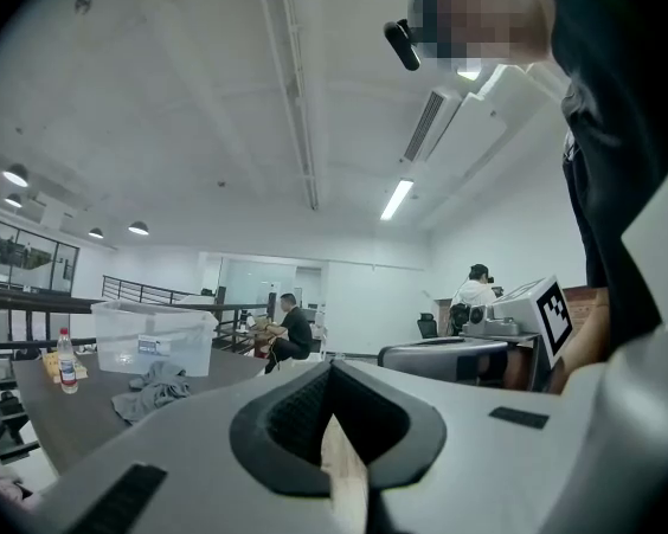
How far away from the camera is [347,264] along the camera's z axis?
4.133 meters

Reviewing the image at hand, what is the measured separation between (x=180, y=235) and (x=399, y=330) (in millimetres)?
6302

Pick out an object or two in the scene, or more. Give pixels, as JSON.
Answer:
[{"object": "bin", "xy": [155, 335]}, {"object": "clothes", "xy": [153, 390]}]

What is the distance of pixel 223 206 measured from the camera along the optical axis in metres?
4.149

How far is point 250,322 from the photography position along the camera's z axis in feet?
7.203

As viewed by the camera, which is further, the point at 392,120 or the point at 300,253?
the point at 300,253

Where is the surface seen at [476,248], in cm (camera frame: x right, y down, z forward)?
(244.8, -33.4, 260.7)

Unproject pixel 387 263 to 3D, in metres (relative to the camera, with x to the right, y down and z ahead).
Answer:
(1.263, -0.085, 4.090)

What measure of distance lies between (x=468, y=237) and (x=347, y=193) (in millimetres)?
2549

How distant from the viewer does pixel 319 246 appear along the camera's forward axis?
414.3cm

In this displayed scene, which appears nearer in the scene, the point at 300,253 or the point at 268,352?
the point at 268,352

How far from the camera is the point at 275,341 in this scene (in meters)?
2.052

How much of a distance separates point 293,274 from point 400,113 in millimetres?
5177

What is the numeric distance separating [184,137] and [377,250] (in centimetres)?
455.9

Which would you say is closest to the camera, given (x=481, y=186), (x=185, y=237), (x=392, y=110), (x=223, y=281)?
(x=392, y=110)

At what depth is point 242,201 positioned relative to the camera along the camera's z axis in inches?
165.30

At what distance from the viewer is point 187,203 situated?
4134 millimetres

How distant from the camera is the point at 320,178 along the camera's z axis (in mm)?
3000
